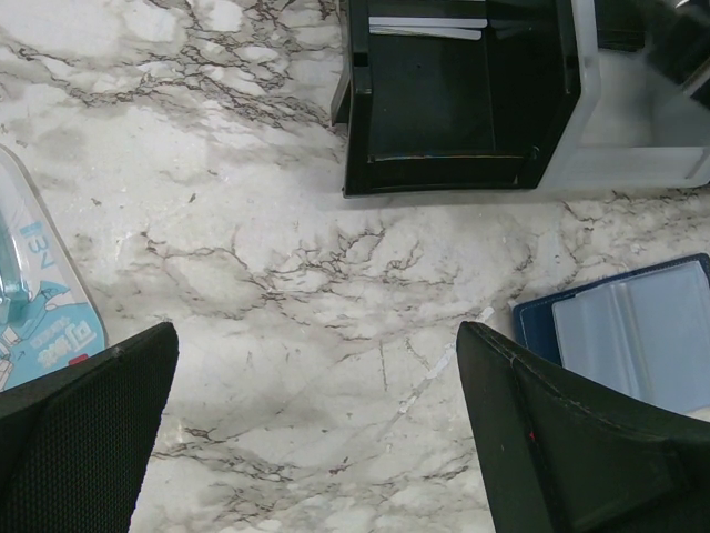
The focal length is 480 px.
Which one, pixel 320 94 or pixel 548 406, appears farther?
pixel 320 94

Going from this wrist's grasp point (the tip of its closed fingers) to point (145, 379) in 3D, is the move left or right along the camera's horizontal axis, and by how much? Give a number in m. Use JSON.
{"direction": "left", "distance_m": 0.042}

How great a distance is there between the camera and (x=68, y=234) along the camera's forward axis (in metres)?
0.275

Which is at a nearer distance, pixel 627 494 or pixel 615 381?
pixel 627 494

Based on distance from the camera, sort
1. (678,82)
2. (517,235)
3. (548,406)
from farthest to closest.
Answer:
(517,235), (678,82), (548,406)

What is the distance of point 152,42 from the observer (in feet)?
0.952

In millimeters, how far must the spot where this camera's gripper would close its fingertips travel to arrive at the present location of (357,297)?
156

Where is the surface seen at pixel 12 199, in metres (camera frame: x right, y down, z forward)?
(-0.196, -0.039, 0.268)

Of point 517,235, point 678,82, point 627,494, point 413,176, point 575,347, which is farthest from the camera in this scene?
point 517,235

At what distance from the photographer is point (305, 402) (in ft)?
0.965

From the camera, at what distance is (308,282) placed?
0.299m

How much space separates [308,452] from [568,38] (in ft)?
0.898

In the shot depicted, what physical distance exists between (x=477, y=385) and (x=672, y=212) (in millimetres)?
299

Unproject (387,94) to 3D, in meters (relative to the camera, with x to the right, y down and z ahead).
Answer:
(0.021, -0.110, 0.312)

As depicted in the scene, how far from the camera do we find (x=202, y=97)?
0.294m

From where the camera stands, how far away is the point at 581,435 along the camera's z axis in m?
0.077

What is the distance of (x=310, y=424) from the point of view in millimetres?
294

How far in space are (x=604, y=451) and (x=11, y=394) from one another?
0.337 ft

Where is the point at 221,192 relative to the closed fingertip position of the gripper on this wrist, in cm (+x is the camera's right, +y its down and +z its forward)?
(-7.0, -6.5, 14.4)

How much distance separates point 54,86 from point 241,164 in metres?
0.117

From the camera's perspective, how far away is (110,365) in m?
0.103

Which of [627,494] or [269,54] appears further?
[269,54]

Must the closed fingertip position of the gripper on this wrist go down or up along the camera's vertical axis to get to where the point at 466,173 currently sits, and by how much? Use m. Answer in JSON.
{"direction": "up", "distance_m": 0.074}

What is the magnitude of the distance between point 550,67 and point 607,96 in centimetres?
10.7

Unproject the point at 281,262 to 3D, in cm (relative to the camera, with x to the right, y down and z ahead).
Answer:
(-4.6, -0.2, 29.6)

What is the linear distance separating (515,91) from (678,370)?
0.706 feet

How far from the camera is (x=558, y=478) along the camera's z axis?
0.277ft
